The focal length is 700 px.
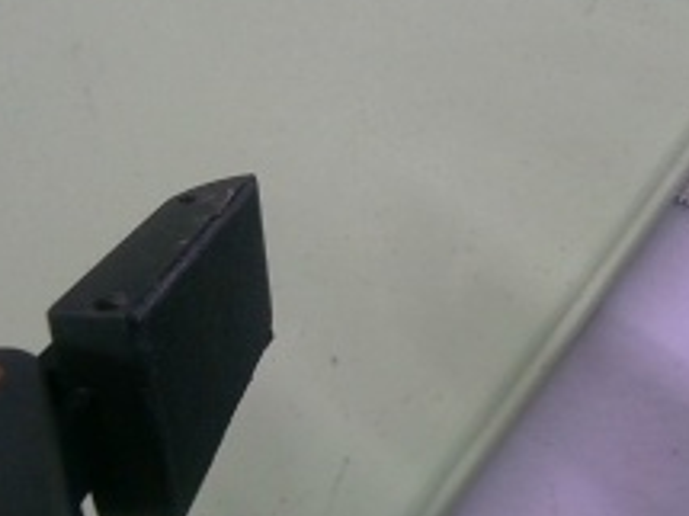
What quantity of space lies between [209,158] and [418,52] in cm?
5.9

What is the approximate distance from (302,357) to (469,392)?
0.036 metres

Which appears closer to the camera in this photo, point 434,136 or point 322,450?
point 322,450

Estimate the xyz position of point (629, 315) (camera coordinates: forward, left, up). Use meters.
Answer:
(0.130, -0.056, -0.011)

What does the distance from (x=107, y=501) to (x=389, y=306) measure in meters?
0.076

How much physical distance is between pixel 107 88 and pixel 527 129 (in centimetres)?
11.9

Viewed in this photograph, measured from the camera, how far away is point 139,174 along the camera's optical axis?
18.6 cm

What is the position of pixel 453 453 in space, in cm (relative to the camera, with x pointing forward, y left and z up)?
(12.6, -2.0, -3.5)

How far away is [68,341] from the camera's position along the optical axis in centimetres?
7.4

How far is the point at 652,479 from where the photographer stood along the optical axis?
115 mm

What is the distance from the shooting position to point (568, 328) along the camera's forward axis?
0.394 ft

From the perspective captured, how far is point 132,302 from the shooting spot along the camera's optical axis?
0.074m

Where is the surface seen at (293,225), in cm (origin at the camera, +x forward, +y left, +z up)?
(16.3, 1.1, 0.7)

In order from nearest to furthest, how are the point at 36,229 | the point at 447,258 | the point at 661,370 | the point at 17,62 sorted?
the point at 661,370 < the point at 447,258 < the point at 36,229 < the point at 17,62

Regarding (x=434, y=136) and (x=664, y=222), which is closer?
(x=664, y=222)

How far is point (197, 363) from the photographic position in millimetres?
84

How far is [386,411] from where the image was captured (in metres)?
0.134

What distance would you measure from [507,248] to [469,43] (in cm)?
6.1

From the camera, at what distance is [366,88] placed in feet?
0.579

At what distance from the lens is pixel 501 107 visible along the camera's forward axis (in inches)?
6.32

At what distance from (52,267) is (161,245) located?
104 millimetres

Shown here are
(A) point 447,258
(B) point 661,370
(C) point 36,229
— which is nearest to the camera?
(B) point 661,370

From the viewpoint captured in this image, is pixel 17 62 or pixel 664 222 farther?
pixel 17 62
